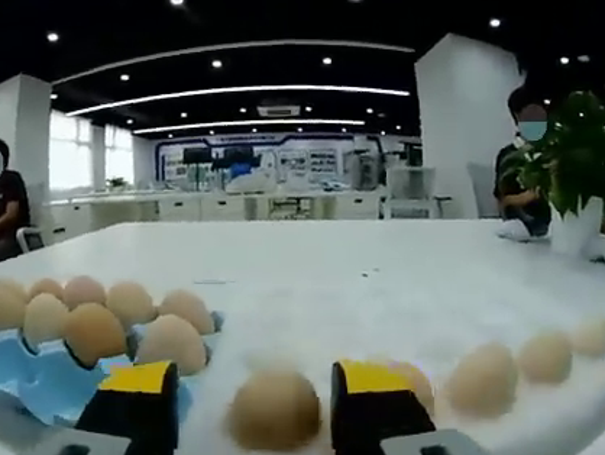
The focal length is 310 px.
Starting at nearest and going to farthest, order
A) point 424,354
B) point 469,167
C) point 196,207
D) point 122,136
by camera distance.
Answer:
point 424,354
point 469,167
point 196,207
point 122,136

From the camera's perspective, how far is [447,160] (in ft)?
10.638

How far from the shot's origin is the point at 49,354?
0.120 metres

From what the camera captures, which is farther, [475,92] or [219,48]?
[219,48]

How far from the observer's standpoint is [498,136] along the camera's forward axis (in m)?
2.774

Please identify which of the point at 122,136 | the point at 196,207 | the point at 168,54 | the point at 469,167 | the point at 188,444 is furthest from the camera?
the point at 122,136

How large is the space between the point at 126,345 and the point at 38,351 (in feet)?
0.196

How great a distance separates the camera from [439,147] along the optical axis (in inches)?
134.06

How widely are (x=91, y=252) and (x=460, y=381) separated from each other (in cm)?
65.7

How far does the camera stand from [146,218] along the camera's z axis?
11.523ft

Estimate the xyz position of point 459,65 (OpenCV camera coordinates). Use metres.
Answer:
(1.806, -1.730, 2.712)

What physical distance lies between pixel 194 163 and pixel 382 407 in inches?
231.10

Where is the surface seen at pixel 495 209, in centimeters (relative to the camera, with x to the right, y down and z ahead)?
(103.3, -9.0, 138.6)

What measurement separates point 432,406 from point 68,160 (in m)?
6.337

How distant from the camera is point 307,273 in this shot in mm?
443

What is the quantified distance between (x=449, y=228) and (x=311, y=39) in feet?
11.848

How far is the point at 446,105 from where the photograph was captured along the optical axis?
122.26 inches

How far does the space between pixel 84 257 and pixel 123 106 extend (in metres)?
5.491

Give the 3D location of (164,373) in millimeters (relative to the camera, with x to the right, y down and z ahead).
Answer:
(-45, 50, 87)

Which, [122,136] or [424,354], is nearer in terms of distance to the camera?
[424,354]

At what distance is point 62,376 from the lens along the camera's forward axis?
11.9 centimetres

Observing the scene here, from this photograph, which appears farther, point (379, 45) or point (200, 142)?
point (200, 142)

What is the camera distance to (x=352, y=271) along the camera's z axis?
0.449 meters
